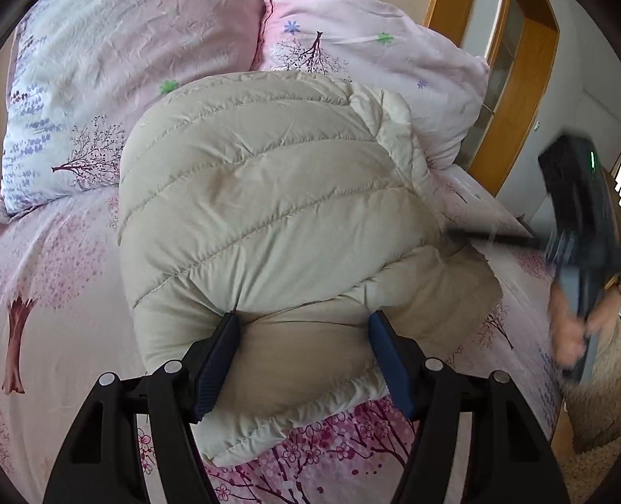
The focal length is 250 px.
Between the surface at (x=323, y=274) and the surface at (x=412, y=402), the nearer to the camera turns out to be the surface at (x=412, y=402).
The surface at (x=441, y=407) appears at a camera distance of 5.2cm.
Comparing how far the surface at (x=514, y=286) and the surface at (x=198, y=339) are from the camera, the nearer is the surface at (x=198, y=339).
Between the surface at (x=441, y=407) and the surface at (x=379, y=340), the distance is 4.8cm.
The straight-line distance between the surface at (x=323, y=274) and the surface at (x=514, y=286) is 35.5cm.
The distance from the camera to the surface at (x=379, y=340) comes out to 10.0cm.
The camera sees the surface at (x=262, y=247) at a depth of 10.7cm.
